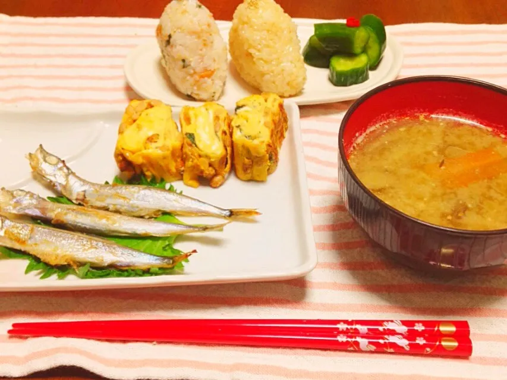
Input: With the gripper opened to 0.07m, will the rolled egg omelet slice at pixel <258, 135> fit between the fingers? Reply YES or NO.
Output: YES.
Input: How wide do my fingers need to spread to hold the grilled shishamo fish at pixel <123, 193>?
Output: 0.015m.
Input: Estimate the camera's range to the pickled cucumber slice at pixel <341, 37>.
Output: 0.509m.
Input: Let me know the length of the chopstick pair at pixel <276, 333>.
Output: 0.220m.
Input: What is the distance between the camera and the rolled egg omelet slice at pixel <258, 135>?
Output: 0.421m.
Input: How much distance lies between the chopstick pair at pixel <276, 333> and the pickled cucumber slice at pixel <341, 37>, point to point?
Output: 0.233m.
